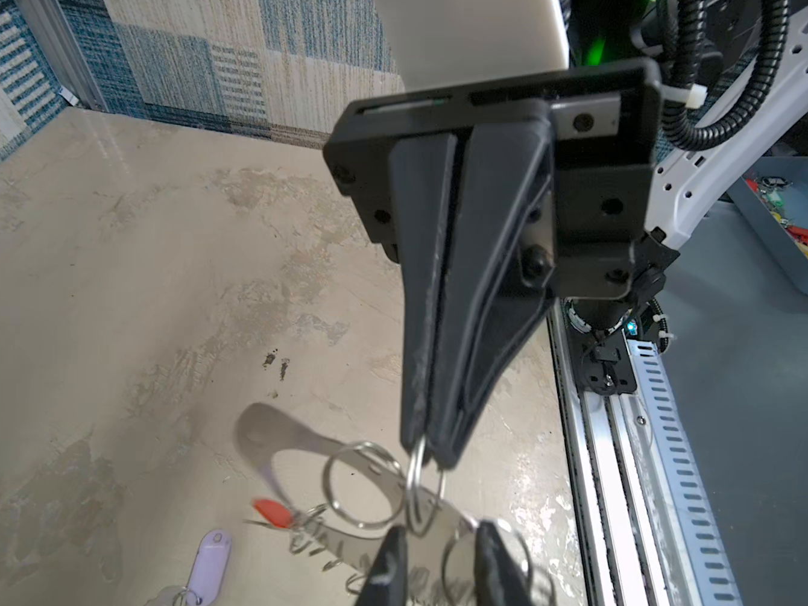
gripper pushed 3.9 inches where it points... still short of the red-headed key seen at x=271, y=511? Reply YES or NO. YES
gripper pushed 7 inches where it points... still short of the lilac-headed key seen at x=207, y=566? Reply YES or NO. NO
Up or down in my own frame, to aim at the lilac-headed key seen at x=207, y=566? down
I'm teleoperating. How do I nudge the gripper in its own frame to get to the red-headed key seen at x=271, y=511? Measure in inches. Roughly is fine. left 6 inches / down 8 inches / forward 6 inches
